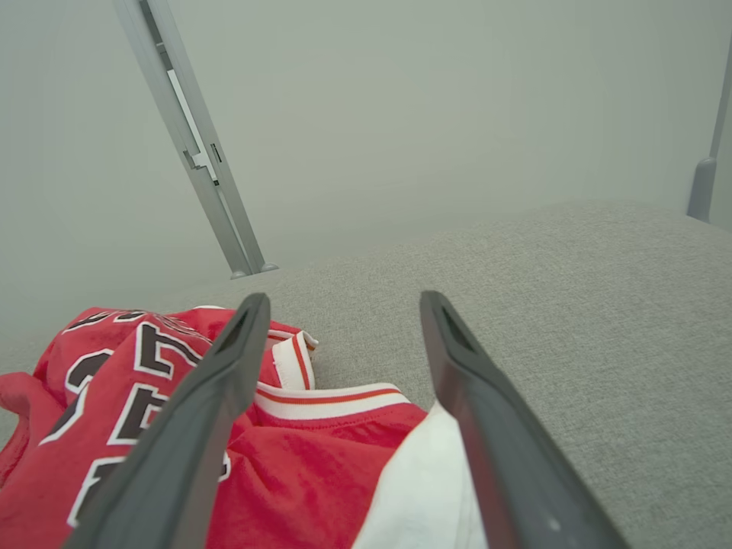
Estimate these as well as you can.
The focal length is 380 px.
Q: Work out how far the spot at (407, 341) is from the camera's viewpoint. I need it in millimetres. Digits only.
A: 293
Q: Please identify which of the spot at (483, 255) and the spot at (348, 75) is nearest the camera.
A: spot at (483, 255)
Q: Given 370 millimetres, is the spot at (553, 47) nearer the camera than that?
A: no
Q: Straight-line distance, the spot at (332, 382) to the spot at (553, 47)? I need it in millimetres. Digits only.
A: 712
